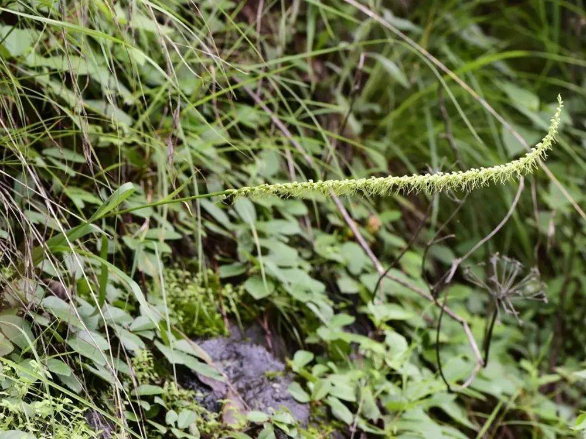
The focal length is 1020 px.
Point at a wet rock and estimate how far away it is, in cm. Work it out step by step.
Position in the image: (247, 378)
Opposite edges: (198, 344), (308, 407)
Size in pixels = sqrt((308 - 198)**2 + (407 - 344)**2) = 127 px
Physical size ~ 8.5 cm
Depth = focal length * physical size / size in pixels = 1020 * 8.5 / 127 = 68.3 cm
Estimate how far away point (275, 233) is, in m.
0.759
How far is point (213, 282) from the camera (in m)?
0.734
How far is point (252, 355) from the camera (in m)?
0.698
